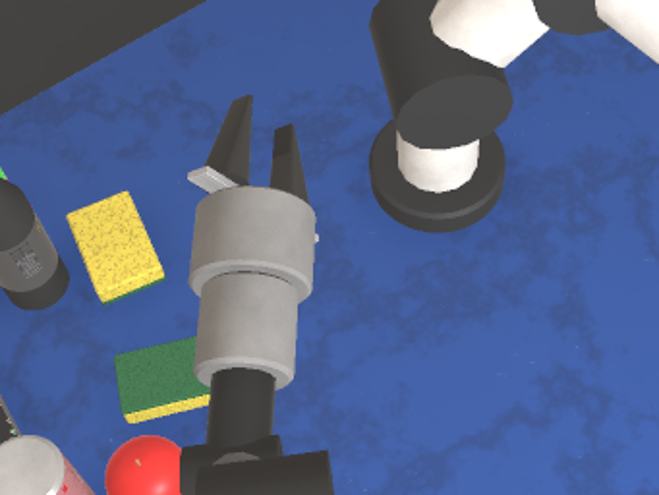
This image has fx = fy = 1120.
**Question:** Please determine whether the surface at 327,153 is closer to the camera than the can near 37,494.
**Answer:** No

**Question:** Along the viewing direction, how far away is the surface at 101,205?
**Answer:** Approx. 113.3 cm

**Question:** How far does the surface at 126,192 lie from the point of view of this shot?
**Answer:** Approx. 113.9 cm

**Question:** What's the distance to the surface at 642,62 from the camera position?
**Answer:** Approx. 121.1 cm

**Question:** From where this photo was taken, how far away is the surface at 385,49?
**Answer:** Approx. 97.5 cm

